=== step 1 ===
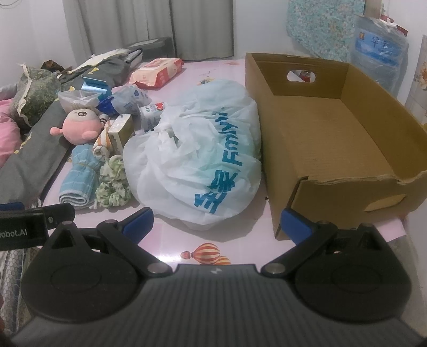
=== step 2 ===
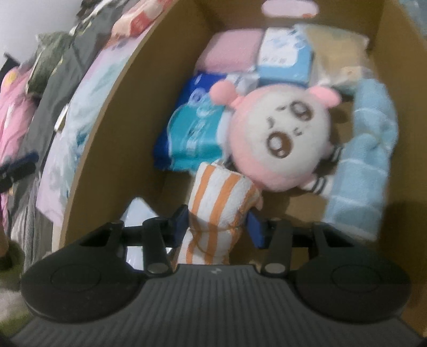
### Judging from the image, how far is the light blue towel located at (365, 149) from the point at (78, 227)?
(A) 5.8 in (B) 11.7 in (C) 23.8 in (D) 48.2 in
(B)

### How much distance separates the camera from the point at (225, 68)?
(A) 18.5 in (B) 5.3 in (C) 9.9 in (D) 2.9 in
(C)

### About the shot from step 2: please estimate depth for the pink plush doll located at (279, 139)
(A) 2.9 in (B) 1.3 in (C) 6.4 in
(C)

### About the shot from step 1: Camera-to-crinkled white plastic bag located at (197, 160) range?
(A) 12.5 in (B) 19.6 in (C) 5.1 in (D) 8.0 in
(D)

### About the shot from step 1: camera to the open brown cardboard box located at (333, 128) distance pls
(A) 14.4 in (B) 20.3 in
(A)

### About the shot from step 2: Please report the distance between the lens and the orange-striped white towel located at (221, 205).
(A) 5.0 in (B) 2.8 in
(A)

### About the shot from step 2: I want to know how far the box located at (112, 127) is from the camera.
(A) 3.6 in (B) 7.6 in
(B)

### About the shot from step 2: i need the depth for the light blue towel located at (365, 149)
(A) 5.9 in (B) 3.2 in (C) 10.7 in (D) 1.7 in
(A)

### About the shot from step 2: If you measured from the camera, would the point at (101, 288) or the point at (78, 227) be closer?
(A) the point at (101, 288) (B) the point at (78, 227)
(A)

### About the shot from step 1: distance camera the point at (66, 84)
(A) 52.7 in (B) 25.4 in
(B)

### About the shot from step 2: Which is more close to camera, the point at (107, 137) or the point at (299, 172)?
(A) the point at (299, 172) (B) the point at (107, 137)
(A)

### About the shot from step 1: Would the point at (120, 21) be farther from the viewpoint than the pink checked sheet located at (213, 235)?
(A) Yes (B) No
(A)

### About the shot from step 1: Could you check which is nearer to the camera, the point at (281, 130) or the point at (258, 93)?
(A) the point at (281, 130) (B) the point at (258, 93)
(A)

